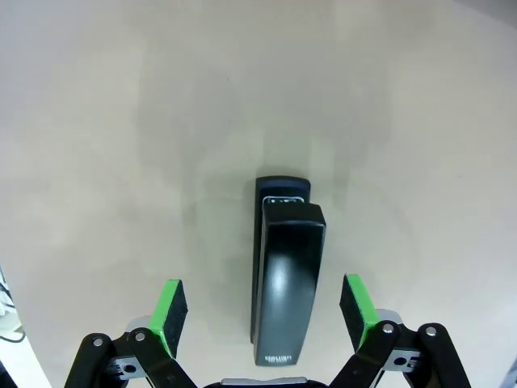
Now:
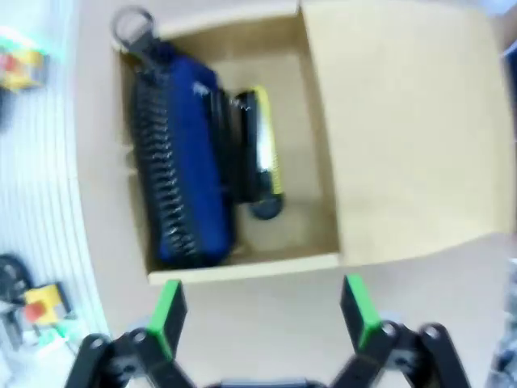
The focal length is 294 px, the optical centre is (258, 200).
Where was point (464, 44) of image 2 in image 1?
out of view
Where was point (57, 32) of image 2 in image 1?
out of view
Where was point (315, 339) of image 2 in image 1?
[367, 130]
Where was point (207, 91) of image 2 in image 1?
out of view
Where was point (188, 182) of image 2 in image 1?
out of view
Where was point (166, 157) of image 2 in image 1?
out of view
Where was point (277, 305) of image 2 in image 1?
[300, 39]
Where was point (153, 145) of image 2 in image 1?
out of view
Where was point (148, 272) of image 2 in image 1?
out of view
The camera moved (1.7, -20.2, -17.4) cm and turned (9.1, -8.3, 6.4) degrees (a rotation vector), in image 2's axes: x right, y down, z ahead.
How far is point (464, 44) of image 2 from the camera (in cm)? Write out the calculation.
Match in image 1: out of view, so can't triangulate
Estimated depth: about 20.5 cm
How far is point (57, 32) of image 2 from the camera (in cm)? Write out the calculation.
Match in image 1: out of view, so can't triangulate
Estimated depth: about 46.0 cm
